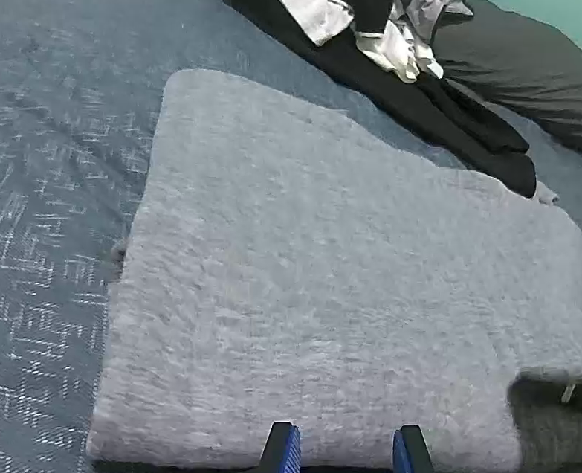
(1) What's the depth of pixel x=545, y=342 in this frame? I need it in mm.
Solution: around 289 millimeters
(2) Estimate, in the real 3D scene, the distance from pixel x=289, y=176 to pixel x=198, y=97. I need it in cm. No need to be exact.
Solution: around 9 centimeters
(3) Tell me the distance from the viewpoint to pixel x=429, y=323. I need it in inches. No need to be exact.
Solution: around 10 inches
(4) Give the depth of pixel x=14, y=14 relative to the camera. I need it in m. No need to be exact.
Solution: around 0.37 meters
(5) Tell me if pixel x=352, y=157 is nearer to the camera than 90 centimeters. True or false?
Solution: true
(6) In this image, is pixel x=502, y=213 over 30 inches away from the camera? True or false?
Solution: false
